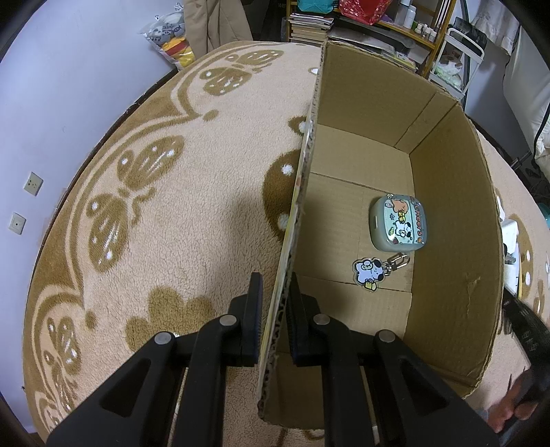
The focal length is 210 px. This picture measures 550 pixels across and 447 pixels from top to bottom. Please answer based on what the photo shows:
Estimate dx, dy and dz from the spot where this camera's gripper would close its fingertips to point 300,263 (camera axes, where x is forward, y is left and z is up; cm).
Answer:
(4.7, -2.5, 0.2)

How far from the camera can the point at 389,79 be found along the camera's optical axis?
0.434 feet

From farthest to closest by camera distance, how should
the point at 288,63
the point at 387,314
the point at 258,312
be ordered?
the point at 288,63
the point at 387,314
the point at 258,312

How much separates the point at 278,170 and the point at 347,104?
0.101m

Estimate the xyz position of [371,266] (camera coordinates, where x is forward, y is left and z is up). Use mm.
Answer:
(176, -91, -38)

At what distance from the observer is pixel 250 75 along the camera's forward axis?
286 mm

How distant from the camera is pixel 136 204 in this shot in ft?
0.687

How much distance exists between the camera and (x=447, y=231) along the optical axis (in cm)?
13.6

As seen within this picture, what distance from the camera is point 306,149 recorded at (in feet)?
0.281

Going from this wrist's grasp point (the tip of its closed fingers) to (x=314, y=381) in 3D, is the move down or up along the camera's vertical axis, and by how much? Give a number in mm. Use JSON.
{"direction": "down", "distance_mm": 104}

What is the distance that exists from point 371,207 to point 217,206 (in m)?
0.152

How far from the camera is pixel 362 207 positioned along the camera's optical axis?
19.2 cm

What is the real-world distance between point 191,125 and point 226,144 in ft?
0.225

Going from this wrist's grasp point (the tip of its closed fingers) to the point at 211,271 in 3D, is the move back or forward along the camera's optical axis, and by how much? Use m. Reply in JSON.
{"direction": "forward", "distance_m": 0.052}

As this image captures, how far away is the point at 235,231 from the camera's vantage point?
194 mm

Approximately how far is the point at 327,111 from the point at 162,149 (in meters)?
0.206

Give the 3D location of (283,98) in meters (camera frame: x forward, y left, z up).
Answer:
(0.255, -0.015, 0.173)

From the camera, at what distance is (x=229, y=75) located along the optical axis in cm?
29.2

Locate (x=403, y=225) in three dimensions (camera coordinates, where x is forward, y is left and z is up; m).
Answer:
(0.162, -0.116, -0.001)

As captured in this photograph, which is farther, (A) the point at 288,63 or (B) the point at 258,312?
(A) the point at 288,63

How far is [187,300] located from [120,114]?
1.103 metres

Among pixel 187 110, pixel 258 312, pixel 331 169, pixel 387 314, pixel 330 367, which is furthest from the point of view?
pixel 187 110

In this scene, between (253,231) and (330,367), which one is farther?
(253,231)

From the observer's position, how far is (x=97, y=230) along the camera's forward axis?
20.2 cm

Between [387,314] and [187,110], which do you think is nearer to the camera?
[387,314]

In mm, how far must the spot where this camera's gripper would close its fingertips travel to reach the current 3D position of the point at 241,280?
57

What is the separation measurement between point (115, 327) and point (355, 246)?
26.0cm
